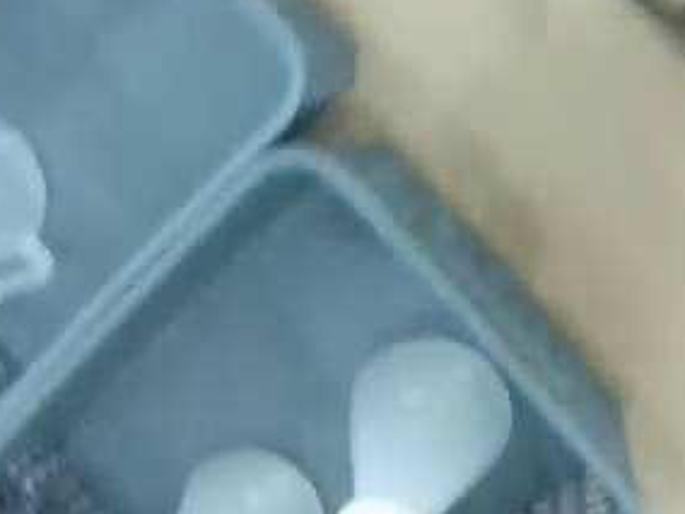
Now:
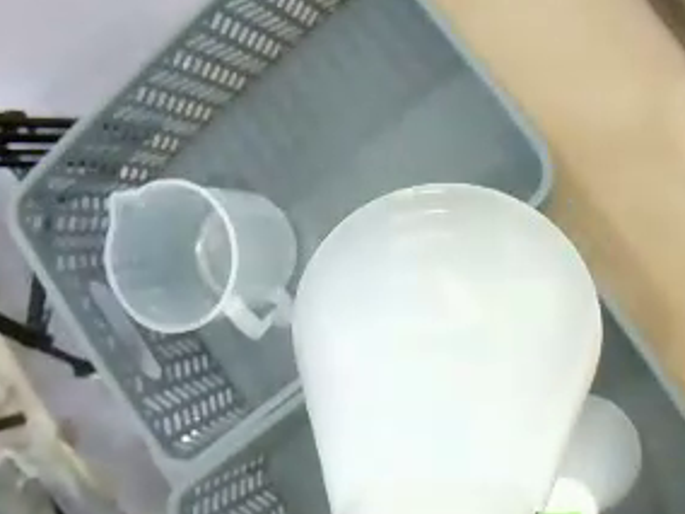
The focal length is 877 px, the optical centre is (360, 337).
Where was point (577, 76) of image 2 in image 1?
out of view
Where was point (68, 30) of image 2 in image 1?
out of view
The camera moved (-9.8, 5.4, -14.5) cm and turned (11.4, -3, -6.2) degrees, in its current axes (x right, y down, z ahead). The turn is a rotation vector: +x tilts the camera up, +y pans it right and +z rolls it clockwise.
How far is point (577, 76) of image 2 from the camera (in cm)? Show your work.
Match in image 1: out of view, so can't triangulate
Estimated depth ~ 56.0 cm
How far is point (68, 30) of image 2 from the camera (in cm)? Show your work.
Match in image 1: out of view, so can't triangulate
Estimated depth ~ 172.0 cm
